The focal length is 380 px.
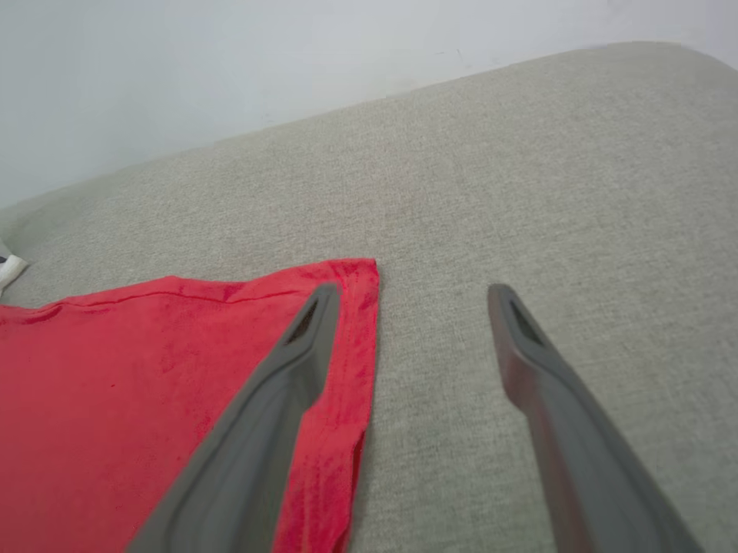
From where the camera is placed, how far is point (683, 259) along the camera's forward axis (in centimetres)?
15.9

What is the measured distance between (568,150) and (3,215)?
55.2 centimetres

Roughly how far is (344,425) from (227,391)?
0.058 meters

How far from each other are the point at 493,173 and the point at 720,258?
4.94 inches

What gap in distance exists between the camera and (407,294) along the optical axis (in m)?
0.184

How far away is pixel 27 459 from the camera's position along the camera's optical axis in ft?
0.606

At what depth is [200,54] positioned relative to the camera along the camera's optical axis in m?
0.471

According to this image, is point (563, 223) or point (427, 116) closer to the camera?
point (563, 223)

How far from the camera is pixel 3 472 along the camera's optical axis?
0.606ft

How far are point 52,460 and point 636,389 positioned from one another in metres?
0.255

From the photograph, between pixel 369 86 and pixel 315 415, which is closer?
pixel 315 415

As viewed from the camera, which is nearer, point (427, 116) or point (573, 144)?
point (573, 144)

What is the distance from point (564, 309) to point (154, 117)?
0.571 metres

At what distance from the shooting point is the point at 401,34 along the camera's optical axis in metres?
0.456

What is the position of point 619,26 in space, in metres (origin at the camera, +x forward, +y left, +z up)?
(0.444, -0.327, 0.329)

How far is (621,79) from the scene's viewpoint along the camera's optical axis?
10.69 inches

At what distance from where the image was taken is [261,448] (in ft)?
0.211

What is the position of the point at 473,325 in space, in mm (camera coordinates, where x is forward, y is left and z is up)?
(166, -47, -22)

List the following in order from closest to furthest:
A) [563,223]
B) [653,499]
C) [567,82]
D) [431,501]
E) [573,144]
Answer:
[653,499] < [431,501] < [563,223] < [573,144] < [567,82]

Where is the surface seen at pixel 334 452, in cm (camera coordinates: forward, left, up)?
(14.6, 1.3, -6.8)

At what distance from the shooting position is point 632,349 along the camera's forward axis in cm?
14.2

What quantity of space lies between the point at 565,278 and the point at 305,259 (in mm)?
138

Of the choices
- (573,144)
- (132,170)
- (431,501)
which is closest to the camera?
(431,501)
